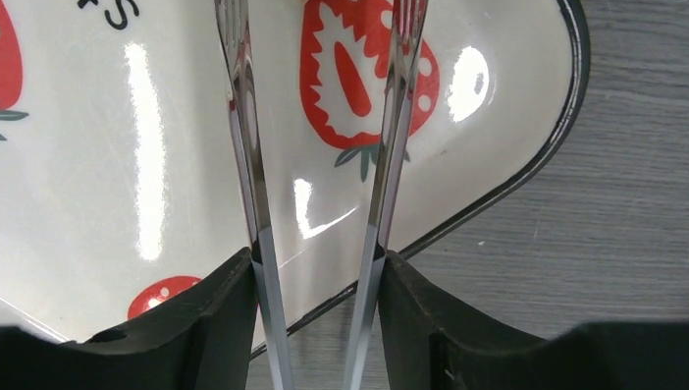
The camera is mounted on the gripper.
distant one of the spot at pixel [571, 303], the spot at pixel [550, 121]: the spot at pixel [571, 303]
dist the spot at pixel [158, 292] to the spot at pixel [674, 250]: 23cm
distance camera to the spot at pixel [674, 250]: 19cm
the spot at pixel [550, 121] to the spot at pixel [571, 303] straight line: 10cm
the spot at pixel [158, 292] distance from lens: 18cm
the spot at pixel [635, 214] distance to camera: 18cm
